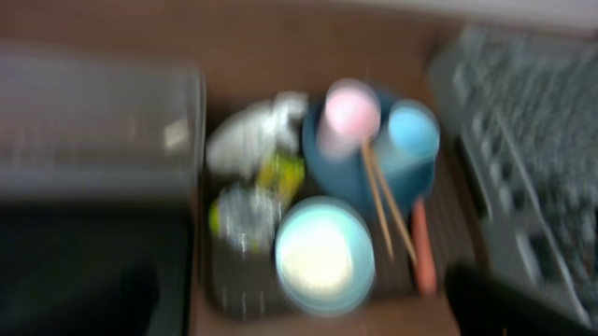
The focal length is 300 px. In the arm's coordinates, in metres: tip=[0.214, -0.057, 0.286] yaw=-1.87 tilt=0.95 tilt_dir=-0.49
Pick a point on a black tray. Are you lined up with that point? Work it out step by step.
Black tray: at (93, 232)
Where the gripper would land, going straight down: (235, 307)
Offset right in the image ≈ -0.169 m
Offset up in the image ≈ 0.074 m
Image right, in the arm's axes = (cos(yaw), sin(yaw)) = (cos(-1.87), sin(-1.87)) = (-0.295, -0.956)
Image up, in the arm's axes = (-sin(yaw), cos(yaw)) = (0.956, -0.295)
Move = offset right × image right + offset up × image up = -0.169 × (-0.295, -0.956) + 0.074 × (0.956, -0.295) = (0.121, 0.140) m
New position = tip + move = (0.214, -0.057) + (0.121, 0.140) = (0.335, 0.083) m
Distance to move = √(0.121² + 0.140²) = 0.185 m
Lined up (within 0.02 m)? 0.185 ≥ 0.02, so no
